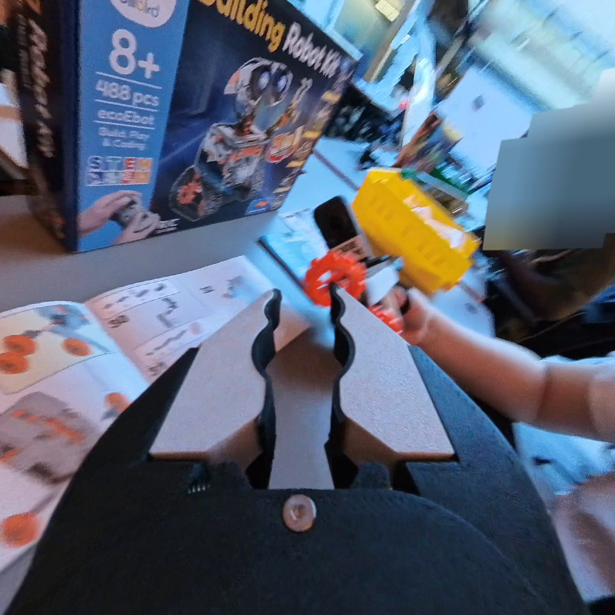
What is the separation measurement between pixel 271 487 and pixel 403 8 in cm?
730.6

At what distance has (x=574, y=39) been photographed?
4439mm

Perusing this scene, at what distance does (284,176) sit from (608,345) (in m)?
1.232

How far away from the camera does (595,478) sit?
335 millimetres

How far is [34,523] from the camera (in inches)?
5.30

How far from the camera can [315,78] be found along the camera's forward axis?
12.25 inches

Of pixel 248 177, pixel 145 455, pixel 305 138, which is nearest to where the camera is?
pixel 145 455

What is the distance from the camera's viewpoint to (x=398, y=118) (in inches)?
162.61

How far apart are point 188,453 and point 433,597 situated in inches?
2.04

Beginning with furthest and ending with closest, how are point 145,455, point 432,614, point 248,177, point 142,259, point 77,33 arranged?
point 248,177 > point 142,259 > point 77,33 > point 145,455 > point 432,614

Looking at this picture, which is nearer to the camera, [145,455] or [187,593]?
[187,593]

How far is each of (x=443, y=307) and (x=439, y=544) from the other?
62.7 cm

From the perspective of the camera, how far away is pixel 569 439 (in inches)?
84.14

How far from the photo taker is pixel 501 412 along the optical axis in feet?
1.299

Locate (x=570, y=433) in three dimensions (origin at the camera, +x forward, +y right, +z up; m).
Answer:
(0.370, 0.348, -0.167)

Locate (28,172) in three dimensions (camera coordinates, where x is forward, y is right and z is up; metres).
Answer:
(0.218, -0.213, 0.103)

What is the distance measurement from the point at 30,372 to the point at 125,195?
0.498 ft

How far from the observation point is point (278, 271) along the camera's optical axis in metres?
0.380

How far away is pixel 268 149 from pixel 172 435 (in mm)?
348

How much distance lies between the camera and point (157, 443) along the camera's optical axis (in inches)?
2.54

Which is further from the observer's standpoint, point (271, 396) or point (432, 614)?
point (271, 396)

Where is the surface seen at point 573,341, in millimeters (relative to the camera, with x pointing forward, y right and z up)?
(1039, 979, -123)

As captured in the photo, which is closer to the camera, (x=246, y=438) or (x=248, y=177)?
(x=246, y=438)
